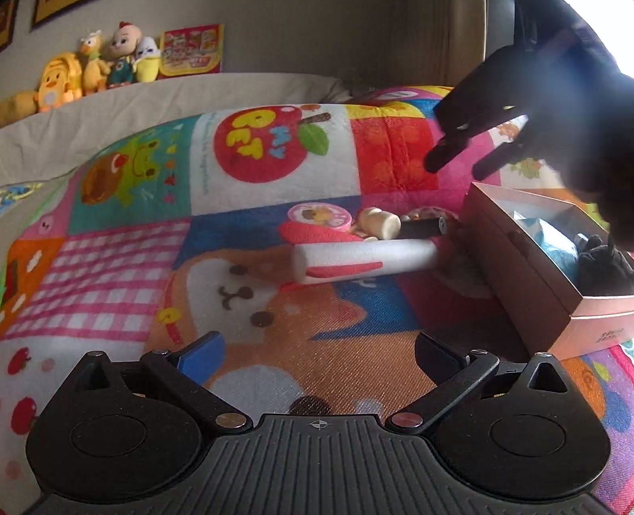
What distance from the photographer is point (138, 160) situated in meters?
0.340

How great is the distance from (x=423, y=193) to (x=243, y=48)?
975 mm

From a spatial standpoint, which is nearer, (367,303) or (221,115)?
(367,303)

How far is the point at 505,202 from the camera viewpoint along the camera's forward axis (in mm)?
306

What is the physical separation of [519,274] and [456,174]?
6.82 inches

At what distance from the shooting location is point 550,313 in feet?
0.543

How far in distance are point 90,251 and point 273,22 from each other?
1.046 metres

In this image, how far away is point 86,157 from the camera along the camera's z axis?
0.796 meters

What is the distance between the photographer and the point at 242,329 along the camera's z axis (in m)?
0.196

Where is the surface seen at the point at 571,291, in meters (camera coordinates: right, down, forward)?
(0.173, 0.023, 0.147)

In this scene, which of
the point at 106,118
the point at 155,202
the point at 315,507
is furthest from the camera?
the point at 106,118

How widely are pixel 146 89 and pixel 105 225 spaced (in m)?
0.754

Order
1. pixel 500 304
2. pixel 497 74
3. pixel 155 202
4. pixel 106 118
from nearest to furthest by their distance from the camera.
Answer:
1. pixel 497 74
2. pixel 500 304
3. pixel 155 202
4. pixel 106 118

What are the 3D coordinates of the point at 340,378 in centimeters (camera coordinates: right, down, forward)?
(1.4, 7.3, 16.8)

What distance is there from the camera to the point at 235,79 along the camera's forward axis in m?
0.798

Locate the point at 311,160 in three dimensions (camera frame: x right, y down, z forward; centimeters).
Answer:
(-0.7, -11.1, 33.2)

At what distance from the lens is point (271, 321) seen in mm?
206

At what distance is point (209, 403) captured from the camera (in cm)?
6.7

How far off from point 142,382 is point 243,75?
3.178 ft

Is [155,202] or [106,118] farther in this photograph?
[106,118]

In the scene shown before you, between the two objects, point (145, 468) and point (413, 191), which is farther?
point (413, 191)

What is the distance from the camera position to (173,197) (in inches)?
13.05

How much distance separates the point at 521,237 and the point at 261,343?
22.2 centimetres
